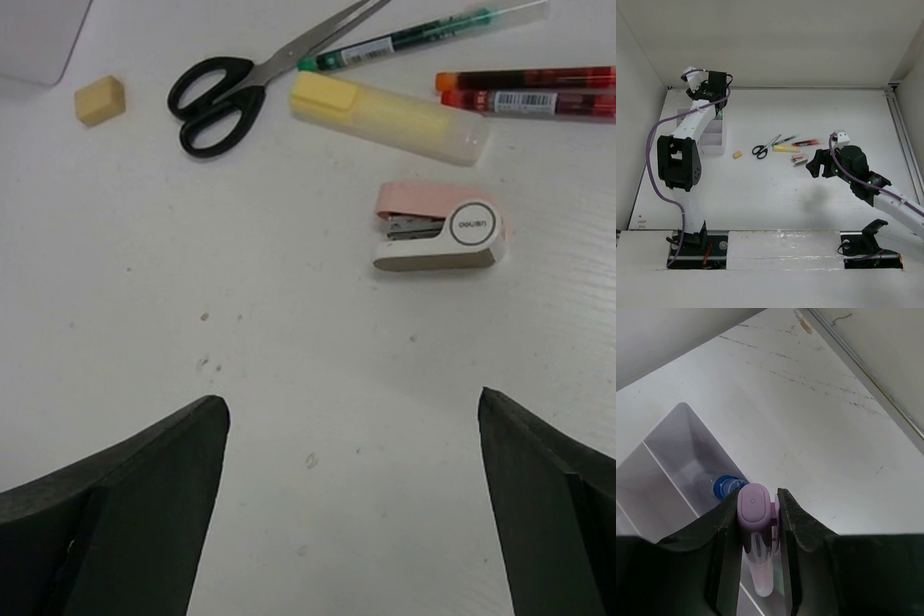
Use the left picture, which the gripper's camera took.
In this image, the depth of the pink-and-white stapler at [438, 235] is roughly 26 cm.
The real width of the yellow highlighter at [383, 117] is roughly 3 cm.
